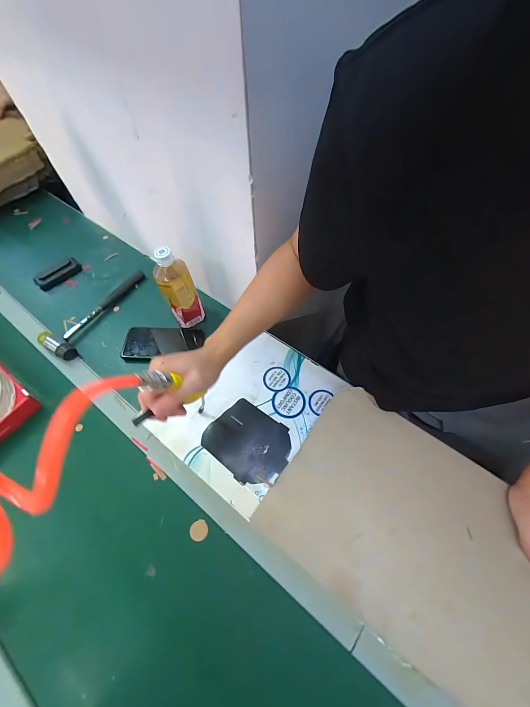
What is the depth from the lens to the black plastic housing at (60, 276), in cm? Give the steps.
Edge pixels: (37, 286), (80, 263)
True size across the line of sight: about 12.2 cm
Size in the image = sqrt((80 - 37)^2 + (286 - 263)^2) = 49 px
Focal length: about 290 px
Depth = focal length * true size / size in the image = 290 * 12.2 / 49 = 72.2 cm
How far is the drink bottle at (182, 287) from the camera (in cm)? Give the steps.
Edge pixels: (158, 247), (197, 325)
True size across the line of sight: about 17.7 cm
Size in the image = sqrt((197 - 158)^2 + (325 - 247)^2) = 87 px
Depth = focal length * true size / size in the image = 290 * 17.7 / 87 = 59.0 cm
